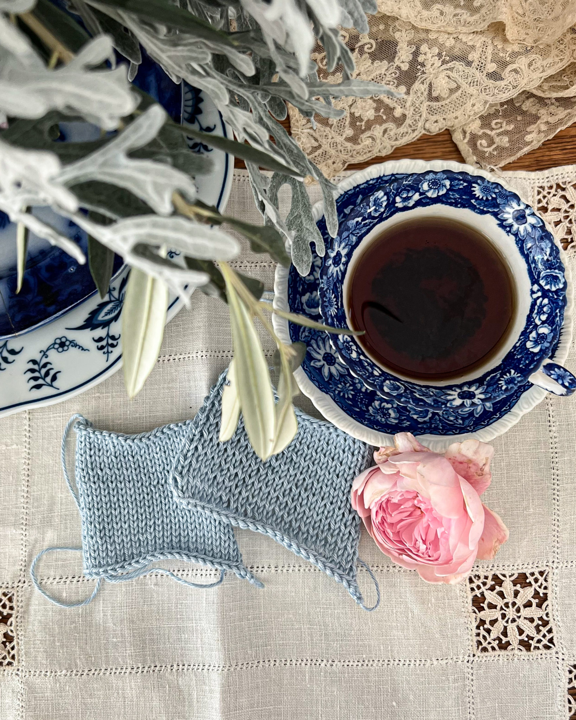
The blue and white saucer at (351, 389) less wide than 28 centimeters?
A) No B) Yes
B
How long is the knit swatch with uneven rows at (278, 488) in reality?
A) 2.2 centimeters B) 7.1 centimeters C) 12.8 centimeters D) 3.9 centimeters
C
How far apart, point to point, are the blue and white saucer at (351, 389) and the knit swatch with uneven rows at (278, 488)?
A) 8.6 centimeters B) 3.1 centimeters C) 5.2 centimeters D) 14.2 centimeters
A
